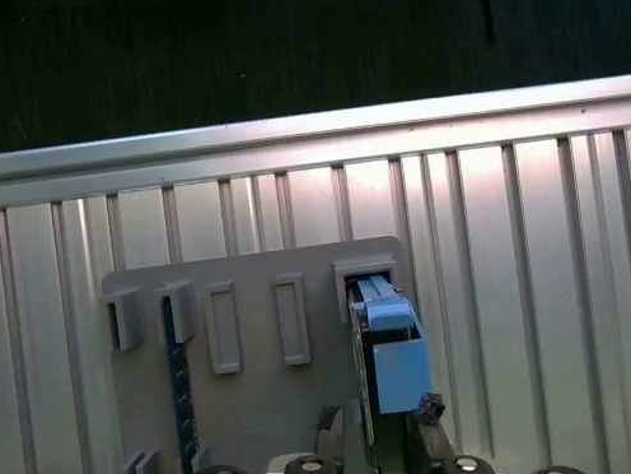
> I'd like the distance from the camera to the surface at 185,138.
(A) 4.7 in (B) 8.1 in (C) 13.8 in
(C)
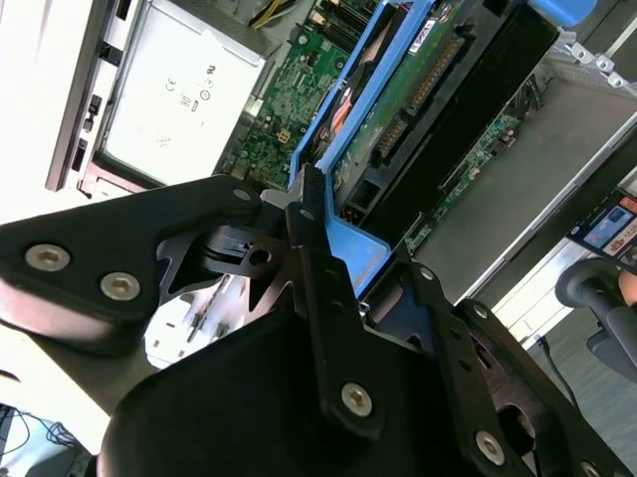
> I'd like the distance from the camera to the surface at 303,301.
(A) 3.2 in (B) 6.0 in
(A)
